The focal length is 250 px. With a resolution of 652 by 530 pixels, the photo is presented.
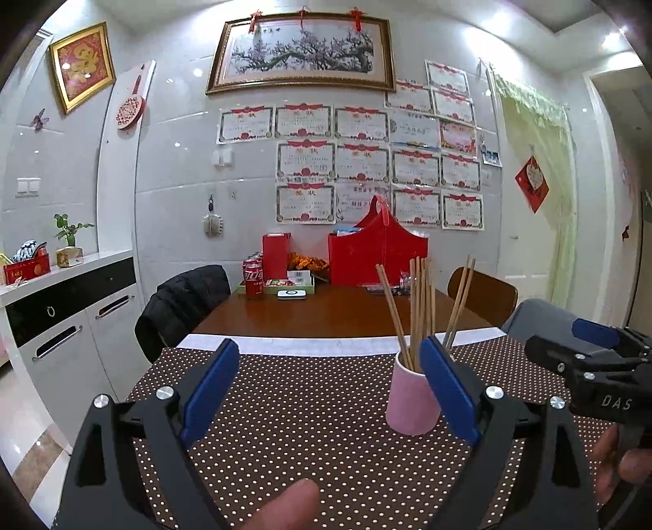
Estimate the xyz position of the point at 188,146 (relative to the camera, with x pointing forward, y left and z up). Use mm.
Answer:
(1023, 711, 639)

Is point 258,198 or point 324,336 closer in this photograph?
point 324,336

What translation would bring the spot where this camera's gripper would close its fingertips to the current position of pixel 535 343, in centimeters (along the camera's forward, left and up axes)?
(-1.2, -13.8, -1.2)

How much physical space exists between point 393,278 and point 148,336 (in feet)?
2.991

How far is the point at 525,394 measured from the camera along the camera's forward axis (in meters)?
0.310

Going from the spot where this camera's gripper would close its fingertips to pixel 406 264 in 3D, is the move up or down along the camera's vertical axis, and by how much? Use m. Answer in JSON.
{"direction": "up", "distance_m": 0.065}

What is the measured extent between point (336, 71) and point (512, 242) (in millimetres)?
1477

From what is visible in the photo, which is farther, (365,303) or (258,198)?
(258,198)

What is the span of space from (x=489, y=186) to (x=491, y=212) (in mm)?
147

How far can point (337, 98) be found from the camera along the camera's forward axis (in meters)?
1.021

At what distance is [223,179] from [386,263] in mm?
847

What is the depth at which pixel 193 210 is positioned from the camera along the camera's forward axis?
1099 mm

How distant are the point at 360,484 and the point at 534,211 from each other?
1.936 m

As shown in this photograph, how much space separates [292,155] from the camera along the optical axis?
42.40 inches

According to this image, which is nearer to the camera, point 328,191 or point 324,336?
point 324,336

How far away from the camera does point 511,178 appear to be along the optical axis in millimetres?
1234

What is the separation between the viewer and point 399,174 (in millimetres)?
1123

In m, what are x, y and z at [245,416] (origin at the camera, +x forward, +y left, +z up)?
(0.319, 0.124, -0.217)

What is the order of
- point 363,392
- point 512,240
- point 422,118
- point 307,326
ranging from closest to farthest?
point 363,392
point 307,326
point 422,118
point 512,240

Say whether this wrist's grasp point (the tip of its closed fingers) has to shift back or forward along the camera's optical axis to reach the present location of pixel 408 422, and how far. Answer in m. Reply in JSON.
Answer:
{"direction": "forward", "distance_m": 0.153}

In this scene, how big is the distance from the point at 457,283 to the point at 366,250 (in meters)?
0.470

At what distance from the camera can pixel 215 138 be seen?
3.375ft

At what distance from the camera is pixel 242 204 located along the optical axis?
1.113 m

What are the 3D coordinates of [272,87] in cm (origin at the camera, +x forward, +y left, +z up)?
(98.5, 27.6, 92.3)

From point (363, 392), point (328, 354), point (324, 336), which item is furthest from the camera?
point (324, 336)

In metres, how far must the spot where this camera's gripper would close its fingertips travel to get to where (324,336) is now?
0.478

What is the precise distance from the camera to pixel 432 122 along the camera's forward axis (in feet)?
3.495
